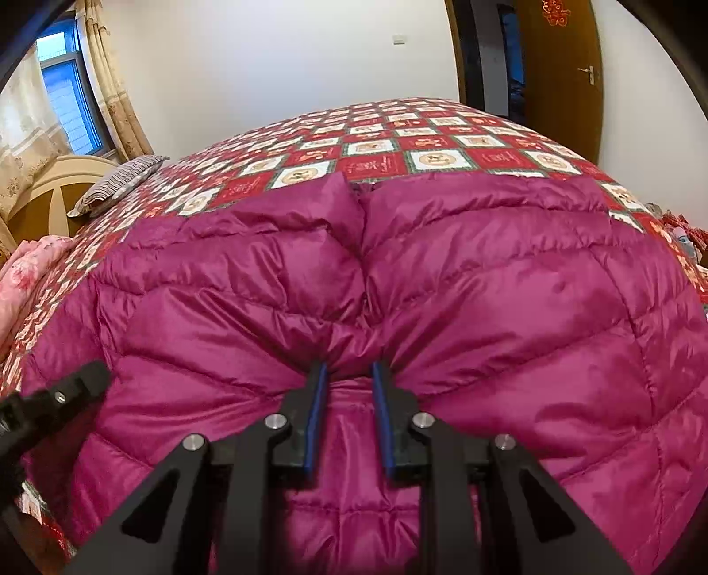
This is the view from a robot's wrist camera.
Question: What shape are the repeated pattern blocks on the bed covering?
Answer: The repeated pattern blocks on the bed covering are roughly square.

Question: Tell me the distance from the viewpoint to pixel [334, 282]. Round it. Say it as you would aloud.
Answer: Five inches.

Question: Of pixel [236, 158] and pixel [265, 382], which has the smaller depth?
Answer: Pixel [265, 382].

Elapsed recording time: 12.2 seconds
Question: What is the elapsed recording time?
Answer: The elapsed recording time is 12.2 seconds.

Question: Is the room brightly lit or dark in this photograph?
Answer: The room is brightly lit in this photograph.

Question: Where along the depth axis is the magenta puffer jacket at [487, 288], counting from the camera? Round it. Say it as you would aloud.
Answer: Four inches.

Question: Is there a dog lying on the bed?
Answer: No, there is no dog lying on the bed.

